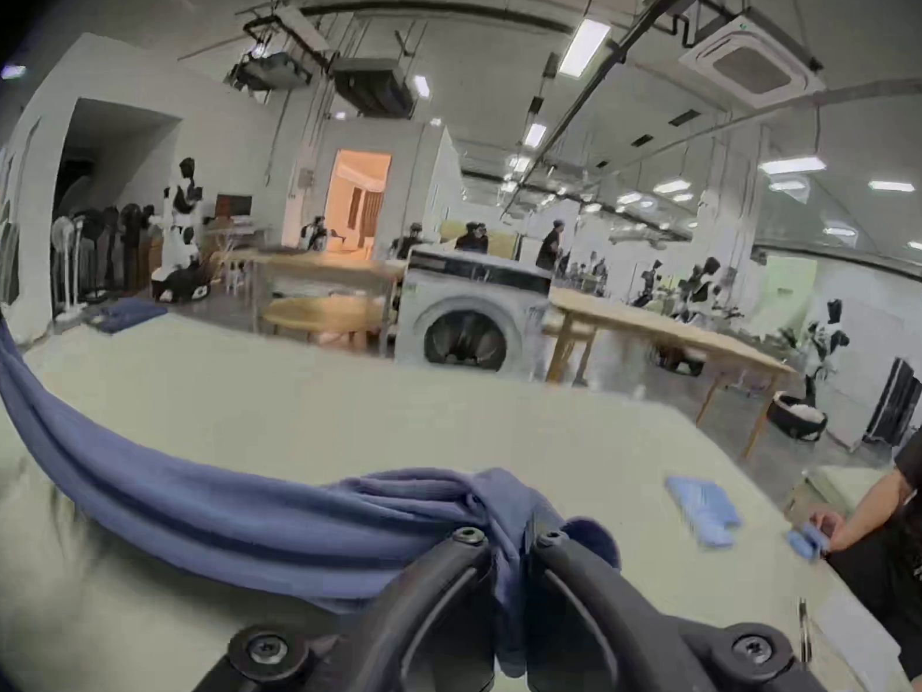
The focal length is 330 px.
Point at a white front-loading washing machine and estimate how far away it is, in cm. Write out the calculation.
Location: (472, 311)
Opposite edges: (400, 301), (541, 321)
Span in pixels = √((541 − 400)² + (321 − 301)²) = 142 px
Actual span ≈ 57.2 cm
Depth = focal length × actual span ÷ span in pixels = 330 × 57.2 ÷ 142 = 132.9 cm
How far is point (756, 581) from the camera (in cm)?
33.5
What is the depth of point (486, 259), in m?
1.246
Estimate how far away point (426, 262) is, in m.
1.206
